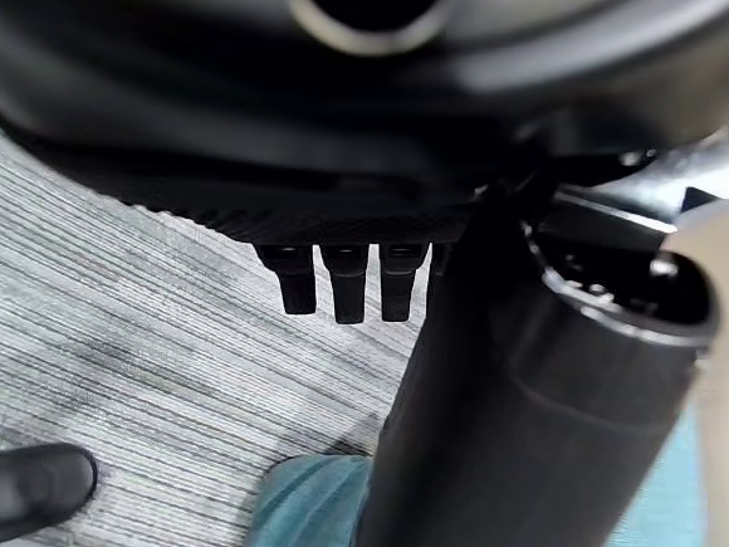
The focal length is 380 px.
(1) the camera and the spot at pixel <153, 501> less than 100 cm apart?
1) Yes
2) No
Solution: 1)
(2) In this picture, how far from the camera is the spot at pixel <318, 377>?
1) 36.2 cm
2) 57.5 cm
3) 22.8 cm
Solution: 2)
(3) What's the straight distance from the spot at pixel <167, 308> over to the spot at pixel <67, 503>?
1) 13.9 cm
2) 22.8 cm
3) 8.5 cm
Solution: 2)
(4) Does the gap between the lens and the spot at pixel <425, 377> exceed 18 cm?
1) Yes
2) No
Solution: 2)
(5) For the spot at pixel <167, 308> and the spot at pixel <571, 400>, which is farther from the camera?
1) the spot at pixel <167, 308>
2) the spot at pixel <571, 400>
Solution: 1)
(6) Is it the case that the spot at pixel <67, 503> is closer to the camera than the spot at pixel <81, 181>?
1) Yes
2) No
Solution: 2)
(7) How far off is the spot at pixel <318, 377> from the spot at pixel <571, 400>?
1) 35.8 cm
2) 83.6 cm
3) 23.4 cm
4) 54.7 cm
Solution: 4)
